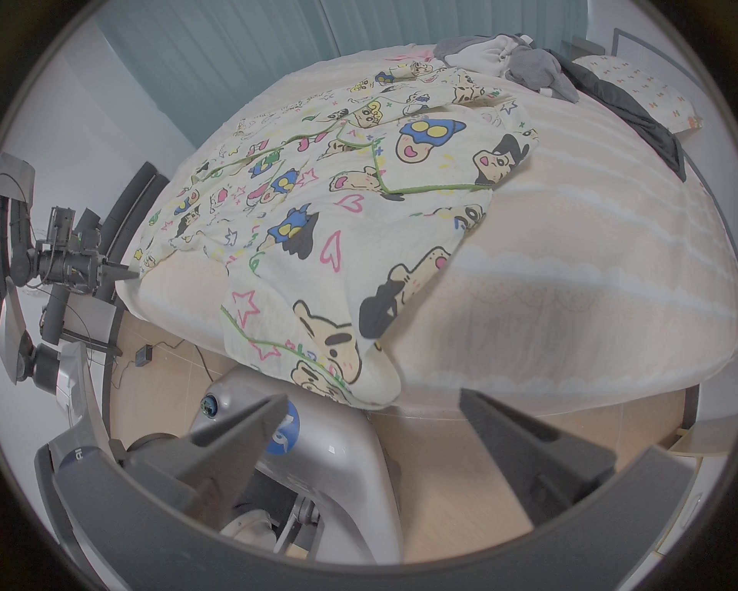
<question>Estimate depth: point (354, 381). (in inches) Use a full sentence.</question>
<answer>The camera's distance to point (354, 381) comes out to 4.0 in.</answer>
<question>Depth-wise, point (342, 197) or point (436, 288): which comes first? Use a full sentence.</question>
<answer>For point (342, 197) versus point (436, 288), closer to the camera is point (436, 288).</answer>
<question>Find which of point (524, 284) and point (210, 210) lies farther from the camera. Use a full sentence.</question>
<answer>Looking at point (524, 284) and point (210, 210), the one further back is point (210, 210).</answer>
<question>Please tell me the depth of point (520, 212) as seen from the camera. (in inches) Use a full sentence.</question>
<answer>The z-distance from the camera to point (520, 212) is 4.4 in.</answer>
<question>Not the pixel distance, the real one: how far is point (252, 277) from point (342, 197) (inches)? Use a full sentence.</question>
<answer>Point (342, 197) lies at a distance from point (252, 277) of about 3.4 in.</answer>
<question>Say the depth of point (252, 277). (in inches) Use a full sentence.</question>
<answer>The z-distance from the camera to point (252, 277) is 5.1 in.</answer>
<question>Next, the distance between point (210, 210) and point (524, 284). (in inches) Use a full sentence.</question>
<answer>From point (210, 210) to point (524, 284) it is 13.6 in.</answer>
